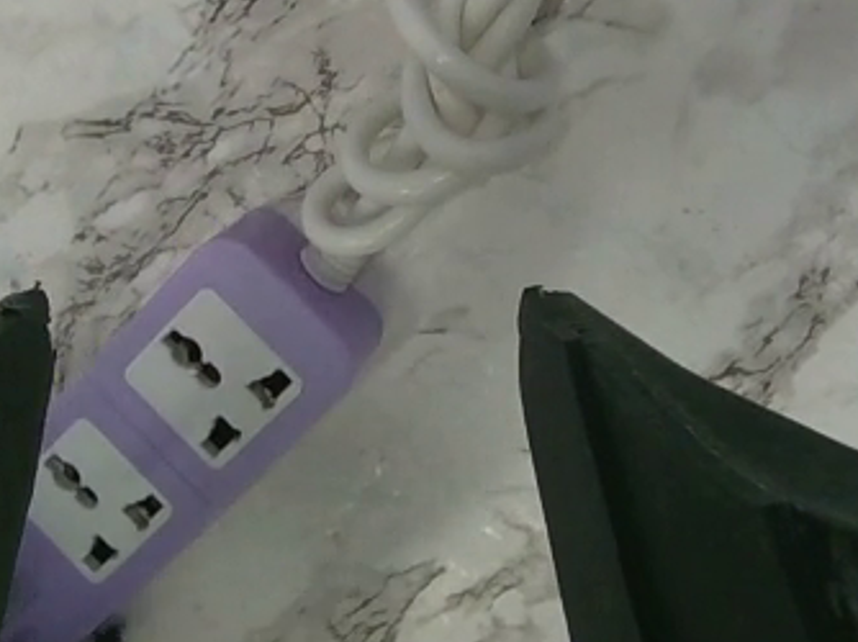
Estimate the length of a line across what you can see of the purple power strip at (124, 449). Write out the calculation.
Actual size ≈ 5.2 cm
Opposite edges: (66, 391), (202, 527)
Apparent size = √((202 - 66)² + (527 - 391)²) = 192 px
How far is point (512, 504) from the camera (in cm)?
25.9
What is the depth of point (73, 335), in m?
0.289
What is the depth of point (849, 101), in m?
0.223
